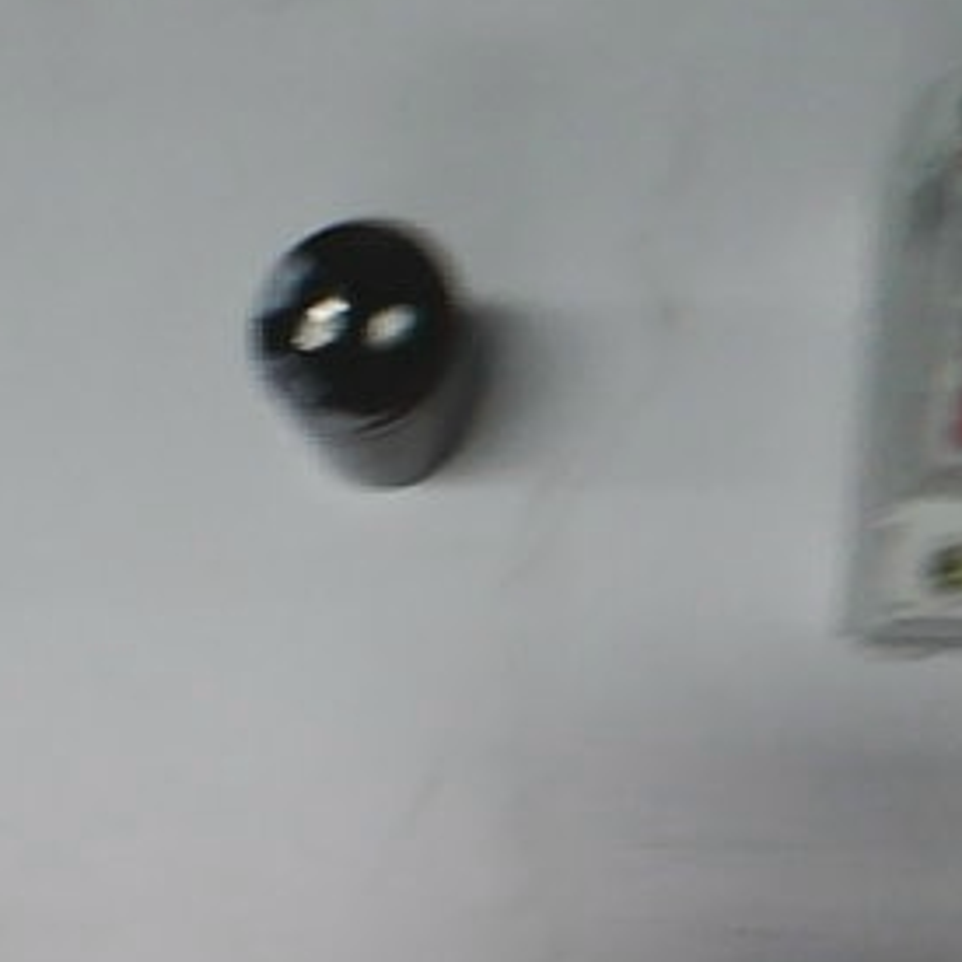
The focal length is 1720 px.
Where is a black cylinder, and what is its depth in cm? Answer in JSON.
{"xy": [365, 344], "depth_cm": 24.6}
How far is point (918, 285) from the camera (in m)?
0.242
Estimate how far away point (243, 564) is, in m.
0.294
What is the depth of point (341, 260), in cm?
24.6
